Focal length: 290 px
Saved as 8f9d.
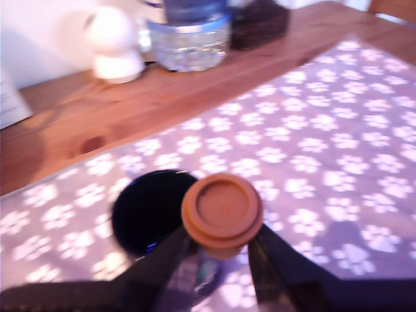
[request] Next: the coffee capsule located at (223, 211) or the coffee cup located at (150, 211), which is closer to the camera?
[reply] coffee capsule
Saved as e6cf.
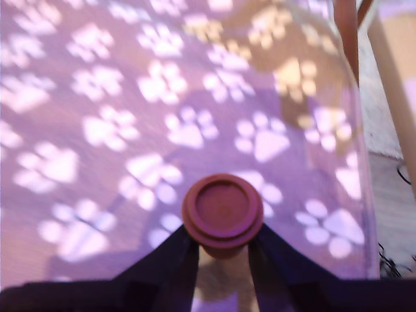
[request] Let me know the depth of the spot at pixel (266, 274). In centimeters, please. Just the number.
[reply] 9.4
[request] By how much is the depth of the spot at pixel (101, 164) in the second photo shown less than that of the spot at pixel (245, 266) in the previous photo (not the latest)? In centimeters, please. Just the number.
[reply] 8.9
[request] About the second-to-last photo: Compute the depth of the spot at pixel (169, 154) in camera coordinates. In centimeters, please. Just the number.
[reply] 39.4
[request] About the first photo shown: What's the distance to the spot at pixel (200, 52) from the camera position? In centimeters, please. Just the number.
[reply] 52.9
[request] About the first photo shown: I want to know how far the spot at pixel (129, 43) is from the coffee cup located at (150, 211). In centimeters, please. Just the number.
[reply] 34.7
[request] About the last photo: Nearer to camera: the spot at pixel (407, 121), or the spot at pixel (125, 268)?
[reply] spot at pixel (125, 268)
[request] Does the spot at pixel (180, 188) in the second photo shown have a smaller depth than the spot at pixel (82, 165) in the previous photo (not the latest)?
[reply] Yep
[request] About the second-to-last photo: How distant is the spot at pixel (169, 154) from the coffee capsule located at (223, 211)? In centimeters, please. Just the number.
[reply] 30.0
